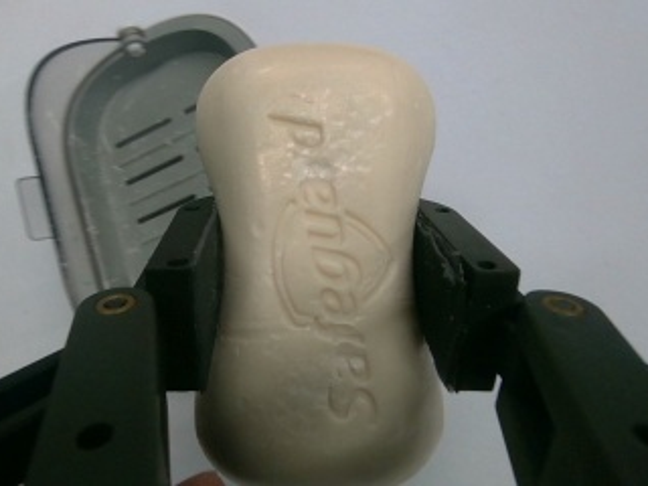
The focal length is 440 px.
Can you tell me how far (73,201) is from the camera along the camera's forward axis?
0.150 metres

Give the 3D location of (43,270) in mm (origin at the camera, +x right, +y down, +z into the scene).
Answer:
(-125, 12, 183)

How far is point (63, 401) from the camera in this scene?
0.166 ft

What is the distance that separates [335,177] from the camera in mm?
79

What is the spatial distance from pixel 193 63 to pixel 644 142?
0.205 meters

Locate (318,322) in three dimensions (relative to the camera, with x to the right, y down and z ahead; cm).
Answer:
(-0.1, 1.4, 7.9)

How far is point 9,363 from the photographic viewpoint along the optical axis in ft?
0.572

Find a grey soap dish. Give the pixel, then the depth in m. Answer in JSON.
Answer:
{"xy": [122, 152], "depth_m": 0.162}

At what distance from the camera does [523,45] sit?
0.723 ft

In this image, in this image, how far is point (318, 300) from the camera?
79 mm

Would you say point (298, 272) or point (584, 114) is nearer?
point (298, 272)

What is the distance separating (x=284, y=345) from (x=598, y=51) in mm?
230

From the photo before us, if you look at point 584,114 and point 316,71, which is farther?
point 584,114

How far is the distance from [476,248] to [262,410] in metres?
0.048

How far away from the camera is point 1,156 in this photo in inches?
7.51

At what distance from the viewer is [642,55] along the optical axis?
0.225 m
